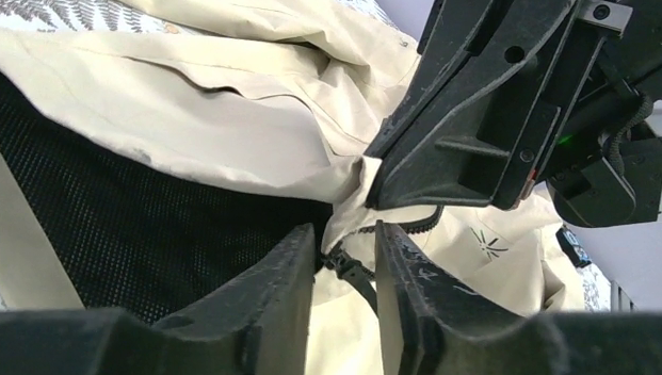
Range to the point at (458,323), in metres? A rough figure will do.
0.07 metres

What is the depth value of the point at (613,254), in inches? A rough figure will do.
30 inches

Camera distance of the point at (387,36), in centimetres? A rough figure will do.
59 centimetres

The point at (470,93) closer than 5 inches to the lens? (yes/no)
no

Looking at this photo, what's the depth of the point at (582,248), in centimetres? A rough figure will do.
71 centimetres

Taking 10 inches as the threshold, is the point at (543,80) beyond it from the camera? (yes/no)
no

